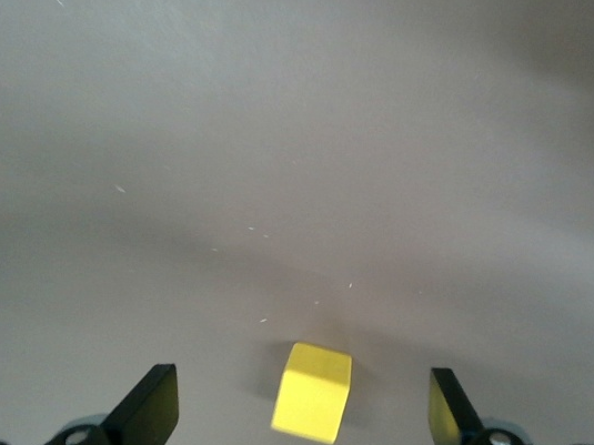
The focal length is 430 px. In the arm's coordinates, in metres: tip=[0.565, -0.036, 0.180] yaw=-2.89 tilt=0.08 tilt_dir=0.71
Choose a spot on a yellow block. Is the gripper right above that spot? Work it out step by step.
Yellow block: pixel (314, 388)
Going straight down, the gripper lands at: (336, 262)
Error right in the picture ≈ -0.014 m
Error up in the picture ≈ -0.083 m
Picture right, in the arm's axes = (cos(yaw), sin(yaw)) = (cos(-2.89), sin(-2.89)) = (-0.969, -0.249)
Picture up, in the arm's axes = (-sin(yaw), cos(yaw)) = (0.249, -0.969)
Move = error right × picture right + error up × picture up = -0.014 × (-0.969, -0.249) + (-0.083) × (0.249, -0.969) = (-0.007, 0.084) m
Target = tip + move = (0.565, -0.036) + (-0.007, 0.084) = (0.558, 0.048) m
Length of the move = √((-0.007)² + 0.084²) = 0.084 m
Lined up (within 0.02 m)? 0.084 ≥ 0.02, so no
